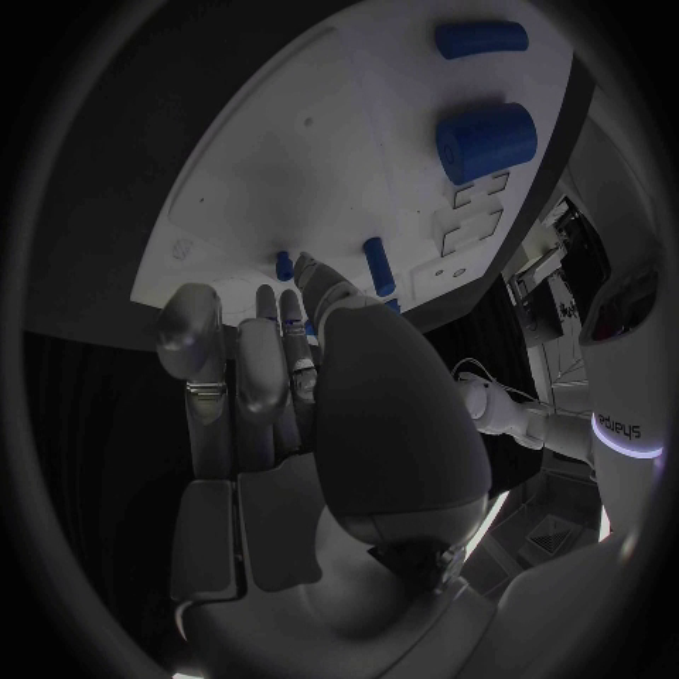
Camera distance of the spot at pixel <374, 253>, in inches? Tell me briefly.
Around 5.5 inches.
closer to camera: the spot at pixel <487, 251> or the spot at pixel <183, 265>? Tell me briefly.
That's the spot at pixel <183, 265>.
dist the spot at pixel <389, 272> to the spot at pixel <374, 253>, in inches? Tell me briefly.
0.7 inches
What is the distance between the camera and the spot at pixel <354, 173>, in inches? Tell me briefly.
3.6 inches.
